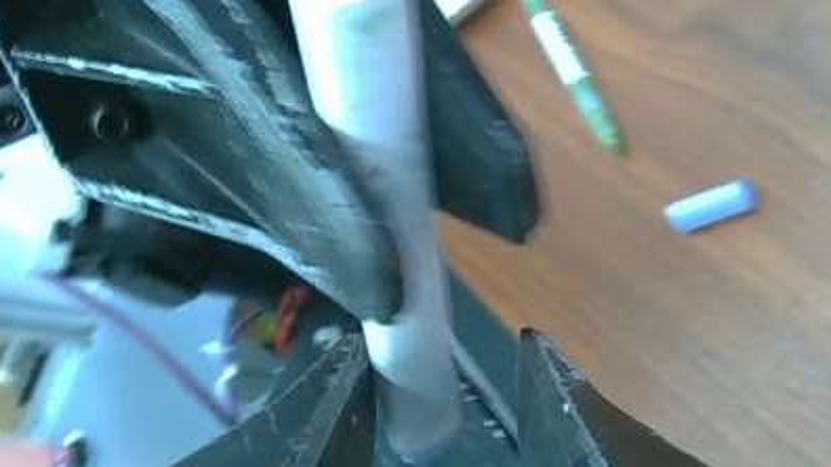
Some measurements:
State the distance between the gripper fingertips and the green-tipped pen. 10.6 in
